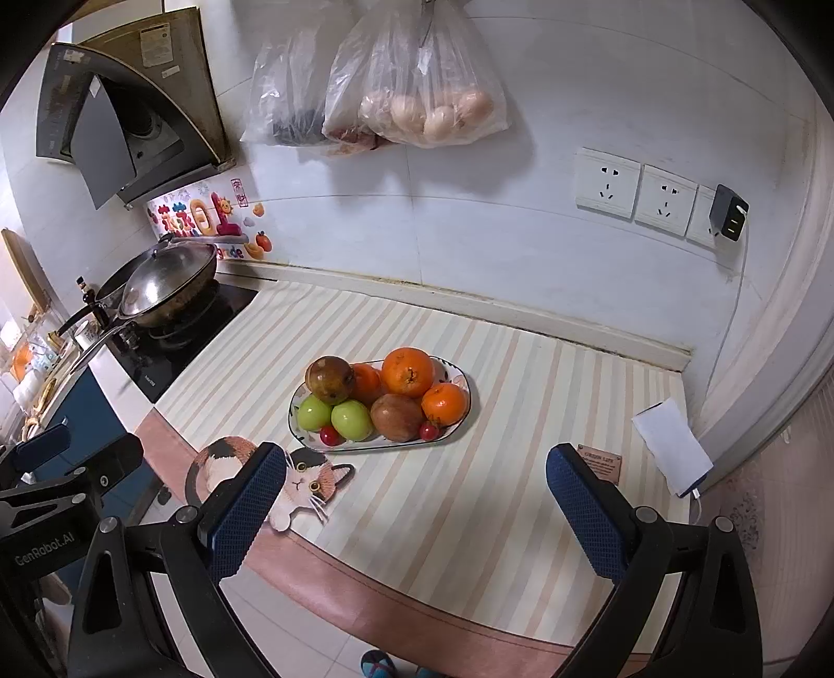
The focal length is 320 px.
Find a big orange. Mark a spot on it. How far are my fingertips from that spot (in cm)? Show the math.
Where the fingertips would meet: at (418, 443), depth ≈ 12.9 cm
Big orange: at (406, 368), depth ≈ 43.6 cm
Forward = object depth − fingertip depth = 43.6 − 12.9 = 30.7 cm
Right of the fingertips ≈ -1.3 cm
Down from the fingertips ≈ -1.8 cm
Straight-line distance = √(forward² + right² + down²) = √(30.7² + (-1.3)² + (-1.8)²) = 30.8 cm
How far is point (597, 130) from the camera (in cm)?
29.2
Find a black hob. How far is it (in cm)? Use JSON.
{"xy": [155, 356], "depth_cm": 65.0}
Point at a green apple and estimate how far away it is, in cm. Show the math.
Pixel: (352, 418)
Opposite edges: (343, 402), (361, 440)
Span in pixels = √((361 − 343)² + (440 − 402)²) = 42 px
Actual span ≈ 5.7 cm
Distance from the camera = focal length × actual span / span in pixels = 320 × 5.7 / 42 = 43.4 cm
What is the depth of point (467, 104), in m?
0.288
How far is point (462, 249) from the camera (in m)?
0.533
